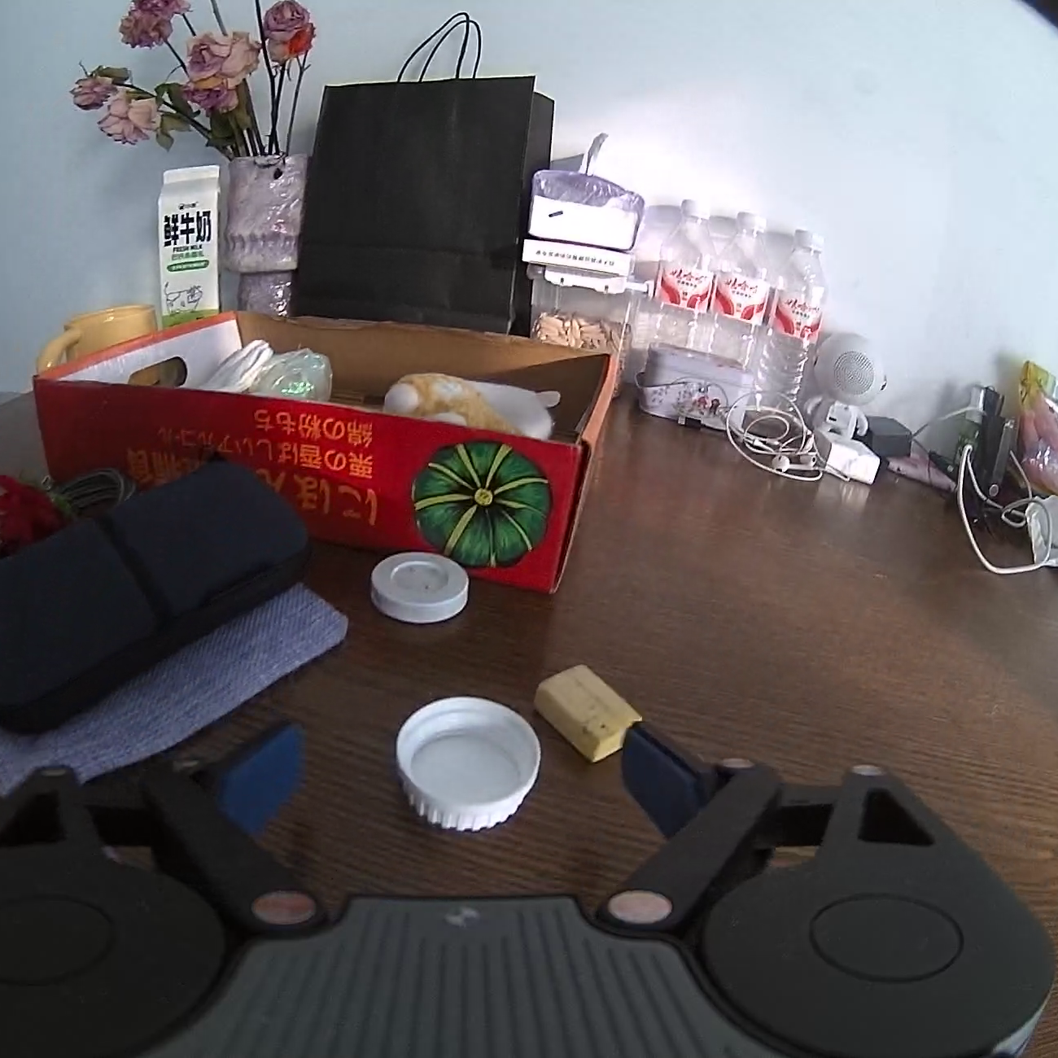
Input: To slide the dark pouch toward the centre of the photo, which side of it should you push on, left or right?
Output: left
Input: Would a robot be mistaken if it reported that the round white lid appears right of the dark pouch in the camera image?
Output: no
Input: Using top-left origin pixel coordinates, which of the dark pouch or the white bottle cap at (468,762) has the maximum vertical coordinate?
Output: the white bottle cap
